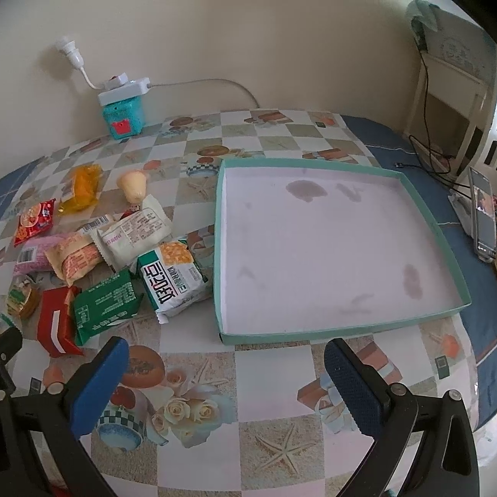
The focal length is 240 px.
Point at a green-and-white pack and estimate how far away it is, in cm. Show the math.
Position in the image: (174, 282)
Opposite edges: (146, 292), (197, 265)
Span in pixels = √((197 − 146)² + (292 − 265)²) = 58 px
Physical span ≈ 5.1 cm
Distance from the camera = focal length × physical span / span in pixels = 240 × 5.1 / 58 = 21.1 cm
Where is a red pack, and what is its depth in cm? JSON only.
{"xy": [56, 323], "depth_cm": 18.3}
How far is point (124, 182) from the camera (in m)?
0.28
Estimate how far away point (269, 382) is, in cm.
17.3
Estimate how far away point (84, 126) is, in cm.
44.5
